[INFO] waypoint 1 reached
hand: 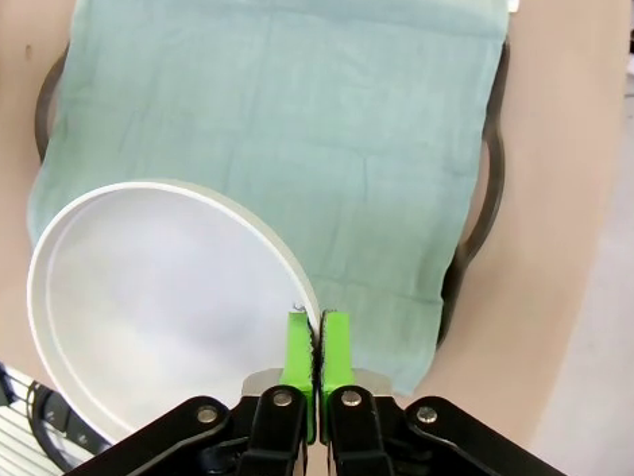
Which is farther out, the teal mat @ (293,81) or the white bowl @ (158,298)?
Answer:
the teal mat
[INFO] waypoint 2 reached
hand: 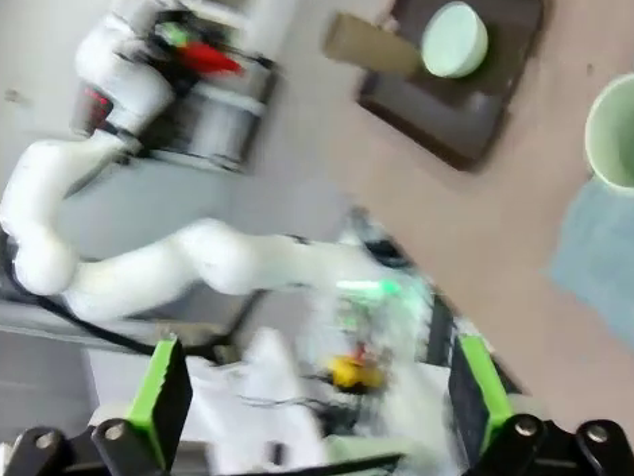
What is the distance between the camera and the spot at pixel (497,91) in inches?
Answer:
25.0 inches
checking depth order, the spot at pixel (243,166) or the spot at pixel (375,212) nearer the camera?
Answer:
the spot at pixel (375,212)
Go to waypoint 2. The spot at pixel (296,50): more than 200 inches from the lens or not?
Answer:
no
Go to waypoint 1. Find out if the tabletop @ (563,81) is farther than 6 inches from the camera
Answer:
yes
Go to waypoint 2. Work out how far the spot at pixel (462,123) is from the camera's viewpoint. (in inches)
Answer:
27.2 inches
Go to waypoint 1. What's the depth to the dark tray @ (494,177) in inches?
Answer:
13.8 inches
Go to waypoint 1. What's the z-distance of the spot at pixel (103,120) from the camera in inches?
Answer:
16.5 inches
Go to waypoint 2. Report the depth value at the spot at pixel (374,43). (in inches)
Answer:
29.2 inches
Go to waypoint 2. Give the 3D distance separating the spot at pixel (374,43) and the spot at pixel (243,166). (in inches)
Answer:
137.0 inches
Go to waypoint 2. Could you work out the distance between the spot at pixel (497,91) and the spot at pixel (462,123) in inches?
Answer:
3.0 inches
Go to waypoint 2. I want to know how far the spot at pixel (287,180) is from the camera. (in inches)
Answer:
127.0 inches
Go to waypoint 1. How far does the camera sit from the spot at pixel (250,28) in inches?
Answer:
15.4 inches
